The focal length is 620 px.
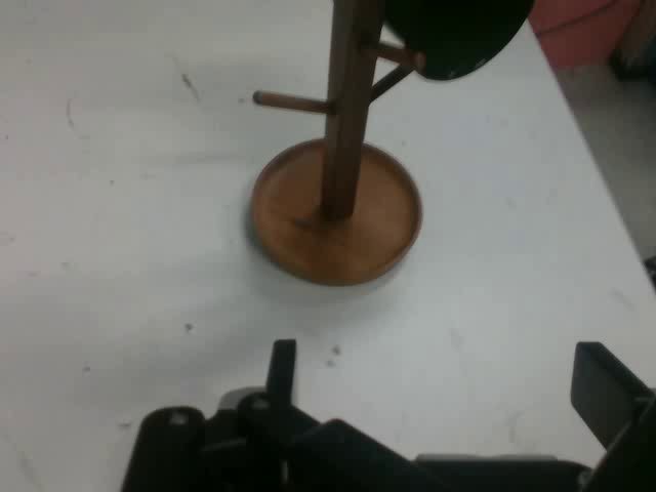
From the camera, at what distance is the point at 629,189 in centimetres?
133.9

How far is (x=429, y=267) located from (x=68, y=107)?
0.382 metres

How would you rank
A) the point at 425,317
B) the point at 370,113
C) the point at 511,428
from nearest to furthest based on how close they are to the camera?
the point at 511,428 < the point at 425,317 < the point at 370,113

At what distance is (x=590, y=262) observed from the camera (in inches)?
21.60

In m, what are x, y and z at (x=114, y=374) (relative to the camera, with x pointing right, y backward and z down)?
(-0.163, -0.475, 0.099)

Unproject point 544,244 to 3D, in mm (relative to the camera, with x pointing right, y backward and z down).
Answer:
(193, -557, -1)

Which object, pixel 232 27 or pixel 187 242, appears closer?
pixel 187 242

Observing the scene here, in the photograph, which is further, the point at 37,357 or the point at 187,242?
the point at 187,242

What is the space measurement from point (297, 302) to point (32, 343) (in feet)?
0.682

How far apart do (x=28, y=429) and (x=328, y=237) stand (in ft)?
0.893

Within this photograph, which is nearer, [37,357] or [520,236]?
[37,357]

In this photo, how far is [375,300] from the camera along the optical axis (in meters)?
0.519

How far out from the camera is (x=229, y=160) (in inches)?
23.18

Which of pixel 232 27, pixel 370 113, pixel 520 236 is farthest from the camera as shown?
pixel 232 27

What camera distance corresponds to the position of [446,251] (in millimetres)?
548

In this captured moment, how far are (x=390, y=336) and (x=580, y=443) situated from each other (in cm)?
16.0

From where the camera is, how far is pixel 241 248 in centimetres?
53.9

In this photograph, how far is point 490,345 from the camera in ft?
1.650

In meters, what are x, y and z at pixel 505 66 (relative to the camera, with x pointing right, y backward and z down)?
(0.191, -0.673, -0.193)

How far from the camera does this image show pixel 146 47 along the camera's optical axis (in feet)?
2.165

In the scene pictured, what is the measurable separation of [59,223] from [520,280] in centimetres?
40.1

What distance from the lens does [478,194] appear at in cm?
58.2

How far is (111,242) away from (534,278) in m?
0.366
